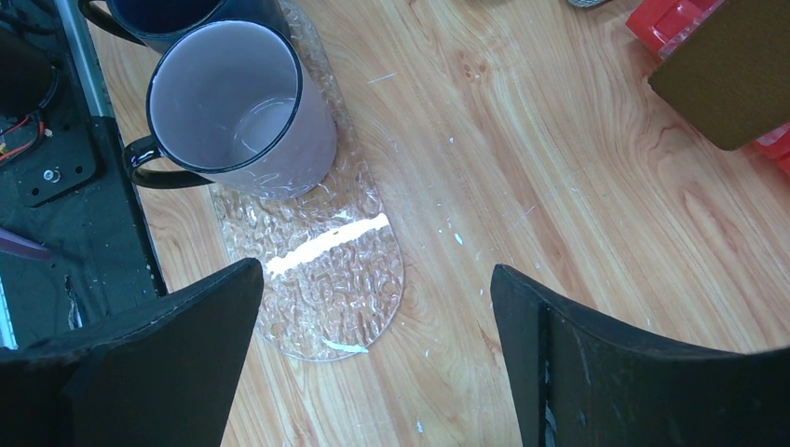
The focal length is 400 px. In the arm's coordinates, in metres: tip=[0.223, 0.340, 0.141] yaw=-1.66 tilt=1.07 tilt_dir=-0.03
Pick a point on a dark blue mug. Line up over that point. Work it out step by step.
Dark blue mug: at (152, 22)
Where the gripper would land: (405, 281)
Gap right in the picture ≈ -0.157 m
Gap up in the picture ≈ 0.165 m
Picture right, in the arm's axes = (cos(yaw), sin(yaw)) = (cos(-1.66), sin(-1.66)) = (-0.089, -0.996)
Picture up, in the arm's axes = (-sin(yaw), cos(yaw)) = (0.996, -0.089)
Move = gap right × picture right + gap up × picture up = -0.157 × (-0.089, -0.996) + 0.165 × (0.996, -0.089) = (0.178, 0.142) m
Goal = tip + move = (0.223, 0.340) + (0.178, 0.142) = (0.401, 0.482) m
Length of the move = √(0.178² + 0.142²) = 0.228 m
Lined up before the move (within 0.02 m)? 0.228 ≥ 0.02, so no
